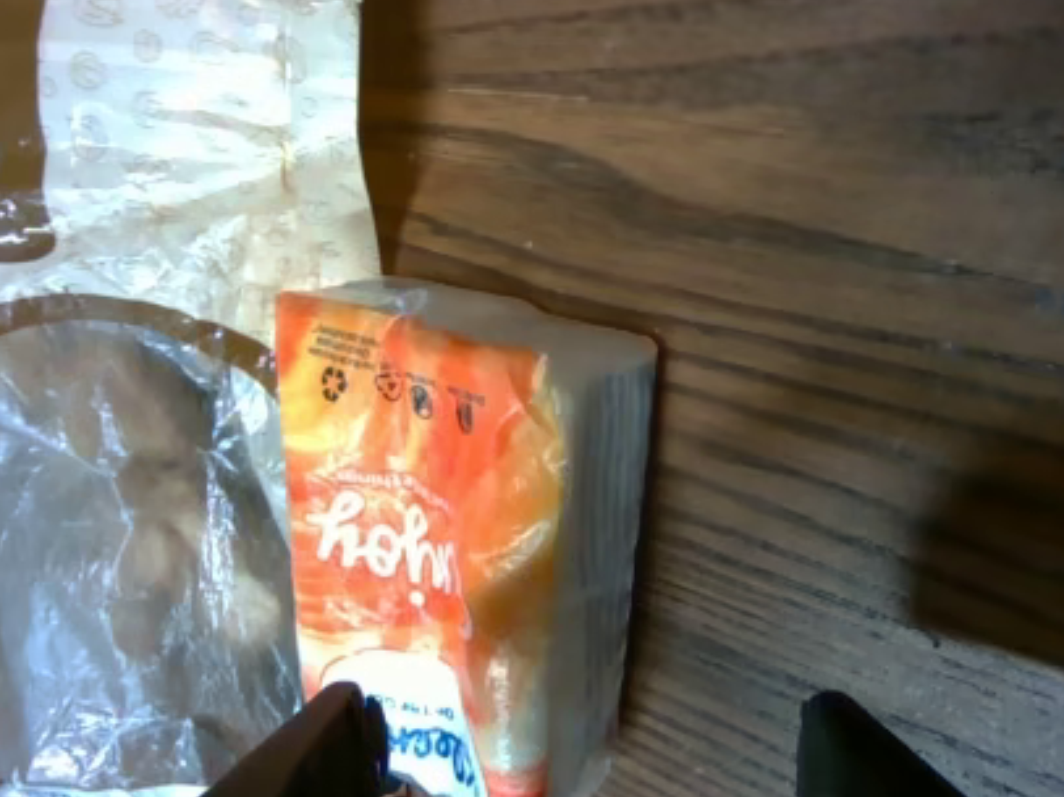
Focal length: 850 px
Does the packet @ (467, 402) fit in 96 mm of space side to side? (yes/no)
yes

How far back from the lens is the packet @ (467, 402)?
101 mm

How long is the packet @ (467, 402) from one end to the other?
70 mm

